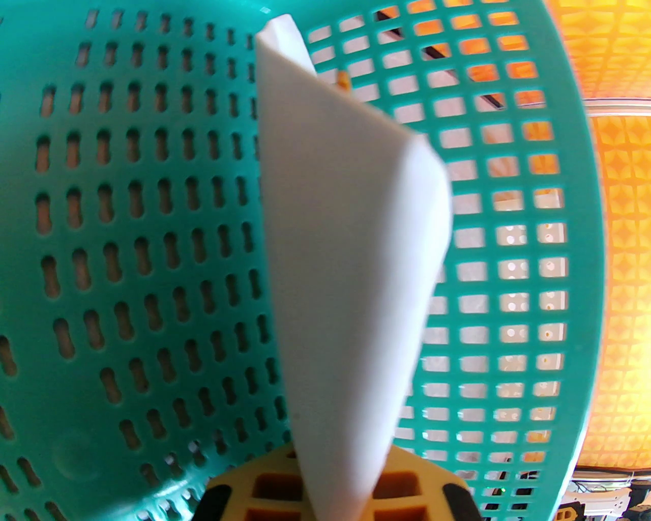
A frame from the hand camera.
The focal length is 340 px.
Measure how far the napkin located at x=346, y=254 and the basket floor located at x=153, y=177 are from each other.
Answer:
A straight line from the napkin located at x=346, y=254 to the basket floor located at x=153, y=177 would be 69mm long.
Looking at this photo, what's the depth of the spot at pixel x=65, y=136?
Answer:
In this image, the depth of the spot at pixel x=65, y=136 is roughly 61mm.
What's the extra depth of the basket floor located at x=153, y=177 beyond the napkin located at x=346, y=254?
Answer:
With the napkin located at x=346, y=254 set to zero depth, the basket floor located at x=153, y=177 sits at 40mm.
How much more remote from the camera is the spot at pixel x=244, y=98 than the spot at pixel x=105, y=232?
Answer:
How much farther the spot at pixel x=244, y=98 is than the spot at pixel x=105, y=232 from the camera: 32mm.
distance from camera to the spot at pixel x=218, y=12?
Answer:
Along the camera's viewing axis, the spot at pixel x=218, y=12 is 91mm out.
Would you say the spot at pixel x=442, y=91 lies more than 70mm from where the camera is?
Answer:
Yes
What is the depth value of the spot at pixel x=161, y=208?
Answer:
In this image, the depth of the spot at pixel x=161, y=208 is roughly 86mm.
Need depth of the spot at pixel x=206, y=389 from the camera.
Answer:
From the lens, the spot at pixel x=206, y=389 is about 95mm away.
